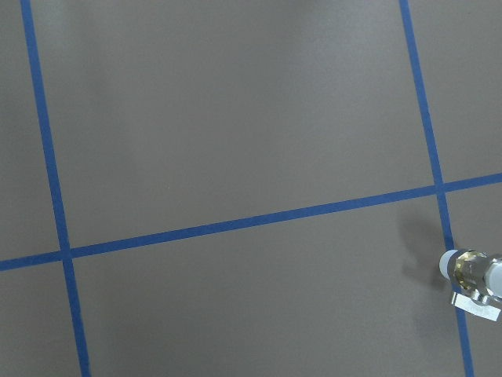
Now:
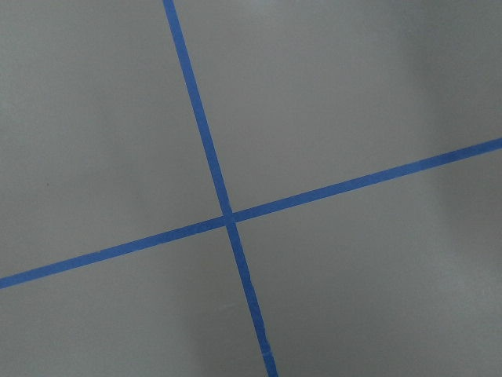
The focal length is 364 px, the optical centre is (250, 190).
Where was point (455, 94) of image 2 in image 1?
[291, 160]
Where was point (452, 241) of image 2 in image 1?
[275, 294]
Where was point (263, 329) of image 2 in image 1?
[87, 364]
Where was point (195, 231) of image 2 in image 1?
[31, 262]
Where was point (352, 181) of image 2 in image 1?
[189, 230]
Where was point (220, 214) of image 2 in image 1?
[58, 248]
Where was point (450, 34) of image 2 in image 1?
[292, 106]
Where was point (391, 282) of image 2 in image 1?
[215, 327]
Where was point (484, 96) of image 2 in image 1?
[317, 165]
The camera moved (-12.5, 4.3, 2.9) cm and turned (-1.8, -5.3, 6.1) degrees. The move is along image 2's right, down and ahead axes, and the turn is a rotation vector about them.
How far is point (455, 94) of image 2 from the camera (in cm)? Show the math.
Same point in image 1: (291, 160)
Lens distortion: small
With the camera's turn undone = (291, 160) rotated by (1.8, 5.3, -6.1) degrees = (322, 142)
Disparity in x = 322 − 455 = -133 px
Pixels from centre = 322 − 250 = 72 px
Depth = (focal length × move right − pixels from centre × move ahead) / disparity = (364 × (-12.5) − 72 × 2.9) / (-133) = (-4550 − 208.8) / (-133) = -4758.8 / (-133) = 35.8 cm
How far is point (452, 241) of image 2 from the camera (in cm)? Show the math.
Same point in image 1: (275, 294)
Lens distortion: small
With the camera's turn undone = (275, 294) rotated by (1.8, 5.3, -6.1) degrees = (319, 278)
Disparity in x = 319 − 452 = -133 px
Pixels from centre = 319 − 250 = 69 px
Depth = (focal length × move right − pixels from centre × move ahead) / disparity = (364 × (-12.5) − 69 × 2.9) / (-133) = (-4550 − 200.1) / (-133) = -4750.1 / (-133) = 35.7 cm
